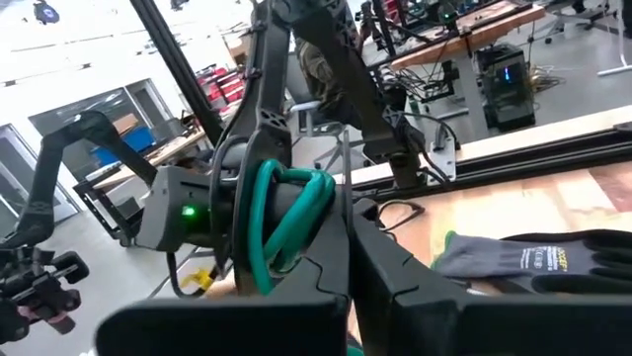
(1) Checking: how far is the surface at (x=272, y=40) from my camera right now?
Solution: ~0.39 m
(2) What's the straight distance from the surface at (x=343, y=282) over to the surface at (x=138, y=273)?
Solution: ~3.28 m
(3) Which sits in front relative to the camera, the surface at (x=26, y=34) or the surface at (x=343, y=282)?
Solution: the surface at (x=343, y=282)
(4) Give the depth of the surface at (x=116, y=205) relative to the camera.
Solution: ~3.44 m
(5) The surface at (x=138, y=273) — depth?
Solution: ~2.81 m
